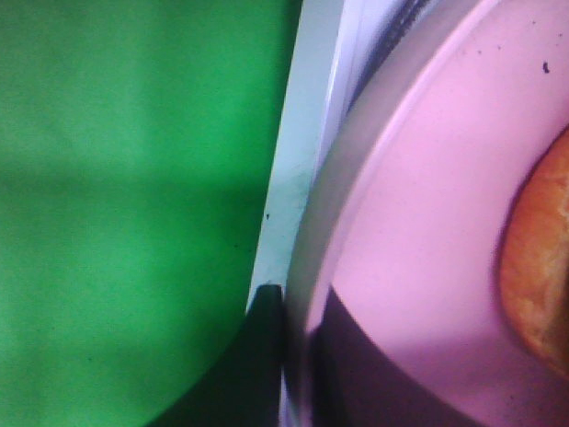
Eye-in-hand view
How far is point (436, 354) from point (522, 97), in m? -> roughly 0.08 m
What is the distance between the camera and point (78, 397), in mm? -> roughly 178 mm
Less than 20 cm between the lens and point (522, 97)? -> yes
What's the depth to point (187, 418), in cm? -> roughly 6 cm
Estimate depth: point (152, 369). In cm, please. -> roughly 19 cm
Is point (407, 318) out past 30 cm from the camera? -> no
